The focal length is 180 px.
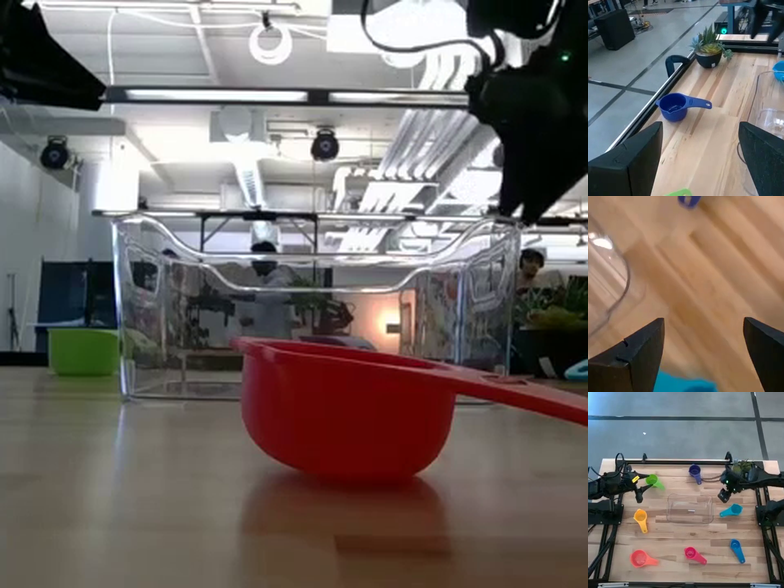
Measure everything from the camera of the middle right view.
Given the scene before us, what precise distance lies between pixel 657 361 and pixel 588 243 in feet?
0.821

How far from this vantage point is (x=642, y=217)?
0.890ft

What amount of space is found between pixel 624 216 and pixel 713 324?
0.697 ft

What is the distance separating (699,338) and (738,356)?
6.2 cm

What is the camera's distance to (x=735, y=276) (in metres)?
0.263

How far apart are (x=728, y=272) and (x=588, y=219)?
0.752 ft

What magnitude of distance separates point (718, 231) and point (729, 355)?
186mm

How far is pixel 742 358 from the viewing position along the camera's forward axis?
25.4cm

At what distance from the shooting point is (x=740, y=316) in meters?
0.259

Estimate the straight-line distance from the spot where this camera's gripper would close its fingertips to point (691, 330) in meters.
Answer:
0.153

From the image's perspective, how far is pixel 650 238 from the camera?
0.881 ft

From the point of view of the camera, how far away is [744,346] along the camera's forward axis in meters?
0.256

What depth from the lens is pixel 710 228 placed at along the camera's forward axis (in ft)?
0.881

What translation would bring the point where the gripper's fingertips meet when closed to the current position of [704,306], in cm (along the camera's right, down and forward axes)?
(1.5, -0.1, 15.2)

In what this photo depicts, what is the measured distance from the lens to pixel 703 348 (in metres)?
0.256

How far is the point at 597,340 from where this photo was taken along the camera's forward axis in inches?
10.19

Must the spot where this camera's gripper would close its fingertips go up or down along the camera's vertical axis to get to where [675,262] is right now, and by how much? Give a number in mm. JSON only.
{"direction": "up", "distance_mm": 67}

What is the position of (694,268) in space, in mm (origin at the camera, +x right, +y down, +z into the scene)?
(13, -39, 265)

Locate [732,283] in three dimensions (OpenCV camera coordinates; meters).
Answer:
(0.069, -0.015, 0.262)

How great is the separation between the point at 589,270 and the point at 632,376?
249mm

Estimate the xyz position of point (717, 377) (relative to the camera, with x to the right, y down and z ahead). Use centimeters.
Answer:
(4.6, 12.1, 25.3)

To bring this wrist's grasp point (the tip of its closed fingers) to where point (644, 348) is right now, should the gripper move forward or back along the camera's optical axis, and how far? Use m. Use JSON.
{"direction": "back", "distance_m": 0.040}
